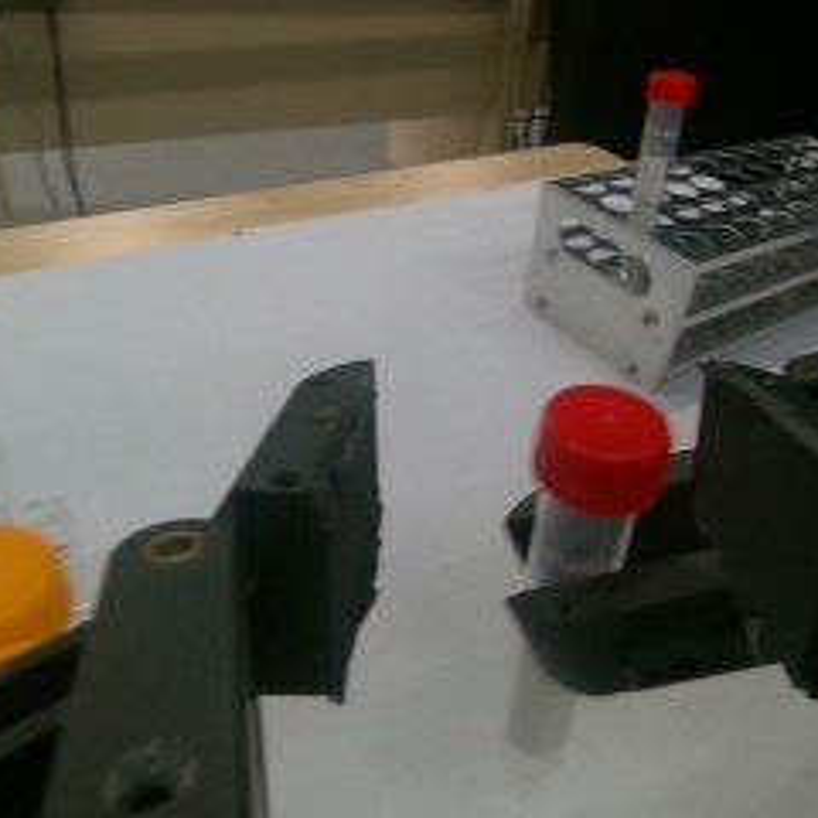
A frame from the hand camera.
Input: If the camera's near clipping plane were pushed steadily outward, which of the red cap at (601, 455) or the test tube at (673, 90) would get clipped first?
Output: the red cap
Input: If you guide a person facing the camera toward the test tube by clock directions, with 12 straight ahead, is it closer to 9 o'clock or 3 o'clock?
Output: 9 o'clock
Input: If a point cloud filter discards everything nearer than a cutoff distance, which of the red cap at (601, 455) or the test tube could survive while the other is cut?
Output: the test tube
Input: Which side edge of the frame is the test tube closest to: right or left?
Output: right
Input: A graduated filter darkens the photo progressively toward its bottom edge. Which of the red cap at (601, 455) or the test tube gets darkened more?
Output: the red cap
